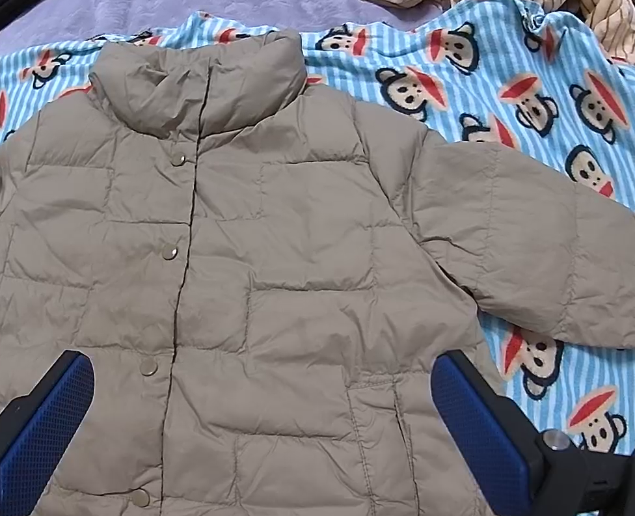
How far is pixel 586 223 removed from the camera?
33.9 cm

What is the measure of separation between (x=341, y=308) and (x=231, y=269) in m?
0.10

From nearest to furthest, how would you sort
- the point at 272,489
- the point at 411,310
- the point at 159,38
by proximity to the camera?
the point at 272,489, the point at 411,310, the point at 159,38

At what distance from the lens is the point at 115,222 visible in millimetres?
334

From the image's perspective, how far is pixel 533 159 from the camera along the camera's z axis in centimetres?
36.1

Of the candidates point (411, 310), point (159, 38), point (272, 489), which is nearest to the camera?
point (272, 489)

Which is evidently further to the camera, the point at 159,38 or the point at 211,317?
the point at 159,38

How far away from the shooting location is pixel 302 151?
36.8 cm

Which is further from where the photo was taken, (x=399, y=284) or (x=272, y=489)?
(x=399, y=284)

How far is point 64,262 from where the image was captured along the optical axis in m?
0.31

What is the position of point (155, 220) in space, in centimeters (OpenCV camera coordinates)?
(-14.7, -3.4, 34.2)

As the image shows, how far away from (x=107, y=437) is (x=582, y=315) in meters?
0.41

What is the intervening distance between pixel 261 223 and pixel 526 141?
0.30m

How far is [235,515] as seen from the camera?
0.23 meters

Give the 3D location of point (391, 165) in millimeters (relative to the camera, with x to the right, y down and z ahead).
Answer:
(71, -85, 360)

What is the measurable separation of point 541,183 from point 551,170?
27 mm

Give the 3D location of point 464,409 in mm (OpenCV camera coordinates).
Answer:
(40, 40, 97)

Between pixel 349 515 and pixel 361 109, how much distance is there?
1.204 feet

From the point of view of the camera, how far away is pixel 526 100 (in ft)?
1.34

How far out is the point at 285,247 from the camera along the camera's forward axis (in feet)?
1.10

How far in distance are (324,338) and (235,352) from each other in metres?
0.07

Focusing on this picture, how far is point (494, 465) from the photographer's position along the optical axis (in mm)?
78
